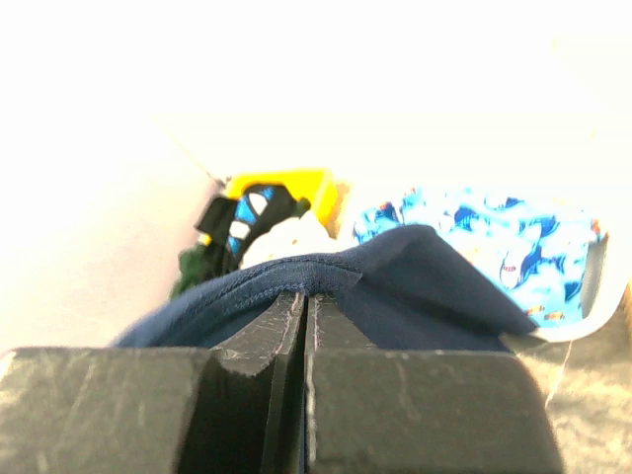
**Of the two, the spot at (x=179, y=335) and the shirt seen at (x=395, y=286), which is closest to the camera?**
Pretty sure it's the spot at (x=179, y=335).

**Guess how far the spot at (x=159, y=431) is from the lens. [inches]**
Maybe 1.2 inches.

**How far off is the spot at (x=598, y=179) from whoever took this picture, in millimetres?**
I'd estimate 478 millimetres.

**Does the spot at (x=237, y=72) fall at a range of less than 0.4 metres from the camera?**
no

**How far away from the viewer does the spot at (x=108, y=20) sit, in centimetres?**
Somewhere near 64.8 centimetres.

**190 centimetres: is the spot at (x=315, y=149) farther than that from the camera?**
no

